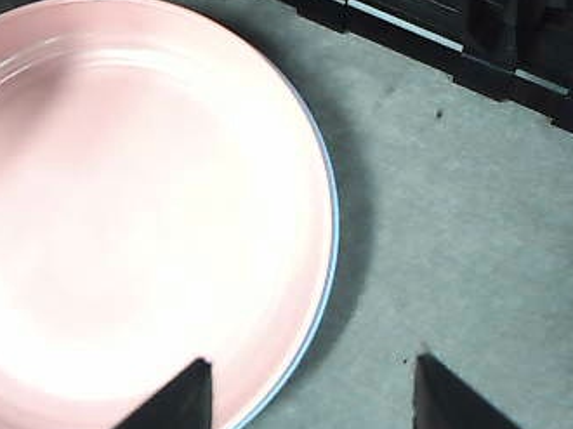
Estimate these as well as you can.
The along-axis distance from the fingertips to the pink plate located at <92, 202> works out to 22.3 cm.
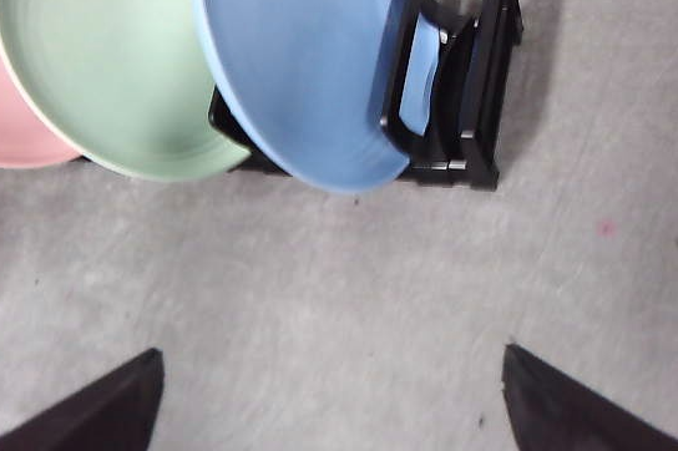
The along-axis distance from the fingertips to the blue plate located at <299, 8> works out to 23.4 cm.
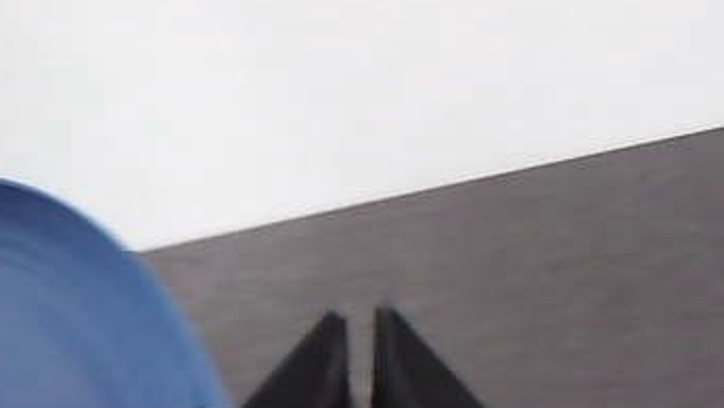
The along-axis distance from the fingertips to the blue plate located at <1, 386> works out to 17.1 cm.
